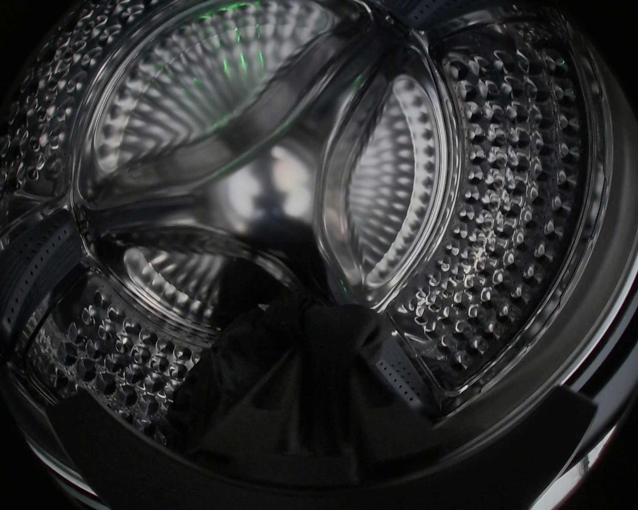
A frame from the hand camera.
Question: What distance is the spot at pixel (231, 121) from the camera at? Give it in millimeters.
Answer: approximately 97 millimeters

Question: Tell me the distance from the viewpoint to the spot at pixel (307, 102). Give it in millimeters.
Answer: approximately 104 millimeters

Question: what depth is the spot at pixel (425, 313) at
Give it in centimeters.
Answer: approximately 24.0 centimeters

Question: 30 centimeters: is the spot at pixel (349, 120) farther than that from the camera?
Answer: no

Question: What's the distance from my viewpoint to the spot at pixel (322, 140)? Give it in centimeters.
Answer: approximately 12.1 centimeters

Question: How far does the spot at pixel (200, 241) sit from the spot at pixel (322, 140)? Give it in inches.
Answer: approximately 5.5 inches

